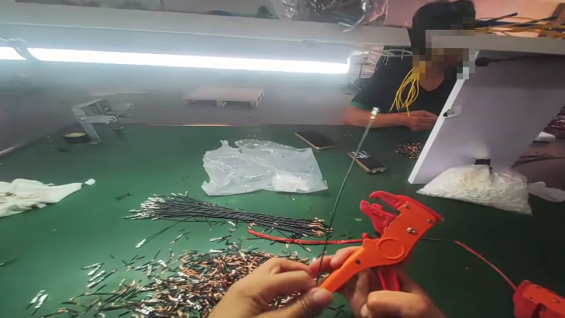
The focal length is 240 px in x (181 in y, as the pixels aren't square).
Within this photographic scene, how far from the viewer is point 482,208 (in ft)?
1.449

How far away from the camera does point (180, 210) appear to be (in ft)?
1.440

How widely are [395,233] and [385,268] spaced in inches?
1.65

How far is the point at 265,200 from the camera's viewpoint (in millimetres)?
477

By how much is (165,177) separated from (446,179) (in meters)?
0.607

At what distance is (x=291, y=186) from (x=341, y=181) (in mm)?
126

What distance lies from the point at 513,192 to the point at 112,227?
0.706 m

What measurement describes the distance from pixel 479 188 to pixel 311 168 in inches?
13.73

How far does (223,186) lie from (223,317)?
0.359 m

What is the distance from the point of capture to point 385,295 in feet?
0.570

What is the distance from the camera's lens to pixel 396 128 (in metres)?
0.898

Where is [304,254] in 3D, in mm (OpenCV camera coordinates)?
(33, 187, 339)

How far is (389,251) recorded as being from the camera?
0.197 meters

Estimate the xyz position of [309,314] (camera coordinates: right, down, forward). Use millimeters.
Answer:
(19, 148, 159)

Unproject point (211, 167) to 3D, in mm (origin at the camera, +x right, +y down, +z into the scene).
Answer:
(-149, 25, 537)

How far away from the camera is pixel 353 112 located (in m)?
0.960

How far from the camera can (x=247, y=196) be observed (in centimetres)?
49.8

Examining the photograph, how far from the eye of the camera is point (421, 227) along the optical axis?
0.199 m
